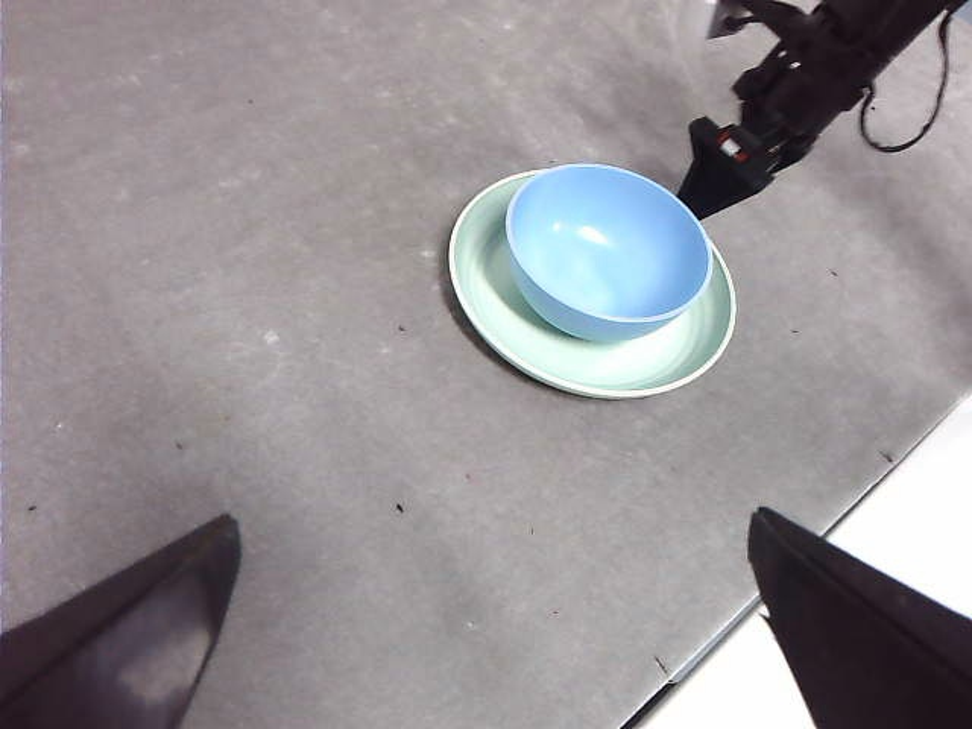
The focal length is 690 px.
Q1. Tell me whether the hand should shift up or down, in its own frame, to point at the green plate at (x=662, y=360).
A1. Down.

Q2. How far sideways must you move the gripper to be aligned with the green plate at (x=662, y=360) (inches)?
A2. 4.4 inches right.

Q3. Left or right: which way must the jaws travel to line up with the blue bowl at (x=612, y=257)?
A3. Right.

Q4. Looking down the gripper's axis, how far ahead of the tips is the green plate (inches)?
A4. About 13.1 inches.

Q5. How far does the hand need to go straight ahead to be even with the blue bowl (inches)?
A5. About 15.4 inches.

